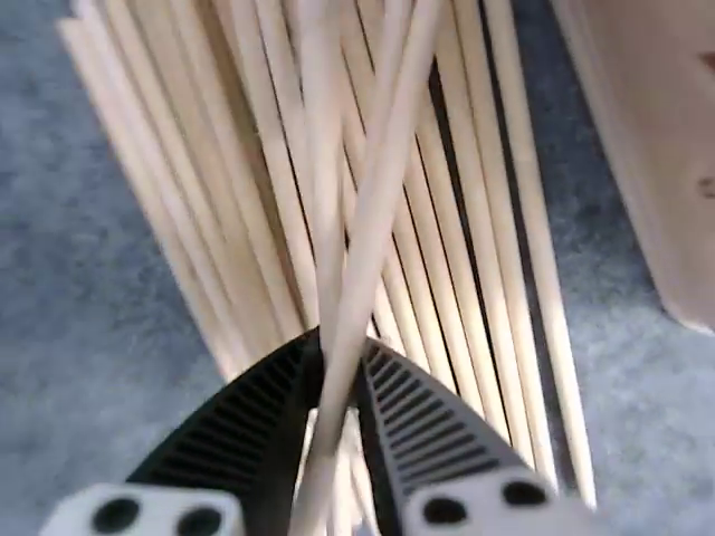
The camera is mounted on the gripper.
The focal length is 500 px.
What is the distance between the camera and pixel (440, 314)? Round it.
It's 14 centimetres away.
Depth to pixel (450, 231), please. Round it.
The depth is 13 centimetres.
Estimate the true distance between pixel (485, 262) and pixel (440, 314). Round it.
Looks like 2 centimetres.
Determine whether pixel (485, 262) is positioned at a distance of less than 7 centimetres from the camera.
nope
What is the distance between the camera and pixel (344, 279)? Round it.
12 centimetres, roughly.
